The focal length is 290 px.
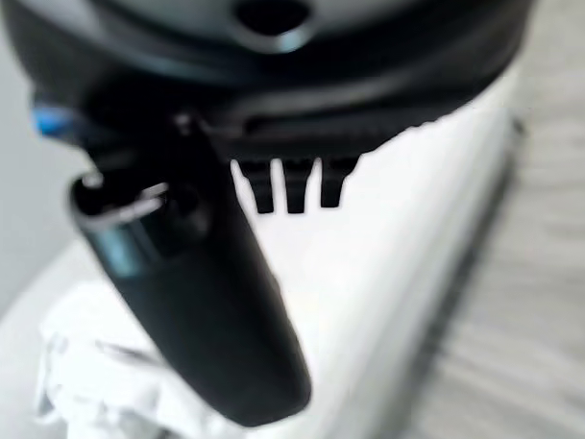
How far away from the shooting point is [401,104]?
5.4cm

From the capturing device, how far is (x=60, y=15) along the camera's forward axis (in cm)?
4.1

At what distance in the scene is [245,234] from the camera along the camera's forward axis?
0.068 m

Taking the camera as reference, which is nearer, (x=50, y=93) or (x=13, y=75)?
(x=50, y=93)

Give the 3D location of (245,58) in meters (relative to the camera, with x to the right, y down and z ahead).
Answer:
(-0.007, -0.026, 0.046)

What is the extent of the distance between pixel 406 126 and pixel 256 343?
6.2 cm

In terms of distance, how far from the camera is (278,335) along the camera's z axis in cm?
7.6

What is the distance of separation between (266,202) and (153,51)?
104 mm

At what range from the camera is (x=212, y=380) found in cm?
7.4

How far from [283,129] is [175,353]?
2.26 inches

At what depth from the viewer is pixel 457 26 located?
4.6cm

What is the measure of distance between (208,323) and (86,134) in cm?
4.5

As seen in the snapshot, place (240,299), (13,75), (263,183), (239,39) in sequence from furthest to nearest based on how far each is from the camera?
(13,75), (263,183), (240,299), (239,39)

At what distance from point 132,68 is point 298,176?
0.289 feet

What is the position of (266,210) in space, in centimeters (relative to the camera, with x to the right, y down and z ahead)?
(-1.4, -0.5, 15.4)

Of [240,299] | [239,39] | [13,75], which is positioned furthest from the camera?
[13,75]

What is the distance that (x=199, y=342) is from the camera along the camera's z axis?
0.219 feet

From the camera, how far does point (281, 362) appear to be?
0.078 metres

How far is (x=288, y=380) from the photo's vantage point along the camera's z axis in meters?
0.081

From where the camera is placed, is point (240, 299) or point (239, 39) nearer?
point (239, 39)

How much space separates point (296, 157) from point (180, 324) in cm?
5.0

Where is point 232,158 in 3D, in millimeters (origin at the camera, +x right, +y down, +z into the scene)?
(-16, -16, 77)
